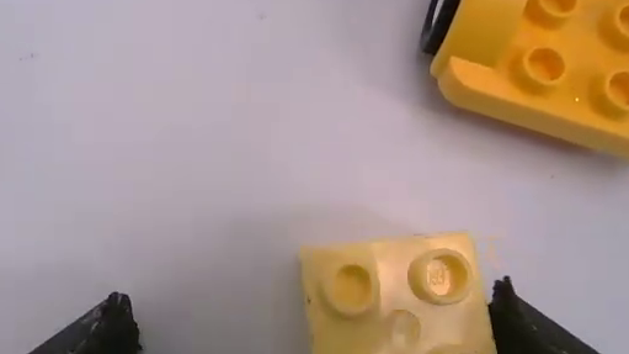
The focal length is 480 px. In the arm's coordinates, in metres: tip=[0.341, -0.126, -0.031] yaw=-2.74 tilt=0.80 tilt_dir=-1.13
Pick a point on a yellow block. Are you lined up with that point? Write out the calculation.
Yellow block: at (401, 336)
Going straight down, the gripper lands at: (303, 321)
Offset right in the picture ≈ 0.018 m
Offset up in the picture ≈ -0.002 m
Picture right, in the arm's axes = (cos(yaw), sin(yaw)) = (cos(-2.74), sin(-2.74)) = (-0.920, -0.391)
Picture up, in the arm's axes = (-sin(yaw), cos(yaw)) = (0.391, -0.920)
Move = offset right × picture right + offset up × picture up = 0.018 × (-0.920, -0.391) + (-0.002) × (0.391, -0.920) = (-0.017, -0.005) m
Target = tip + move = (0.341, -0.126) + (-0.017, -0.005) = (0.324, -0.131) m
Length of the move = √((-0.017)² + (-0.005)²) = 0.018 m
Lined up (within 0.02 m)? 0.018 < 0.02, so yes
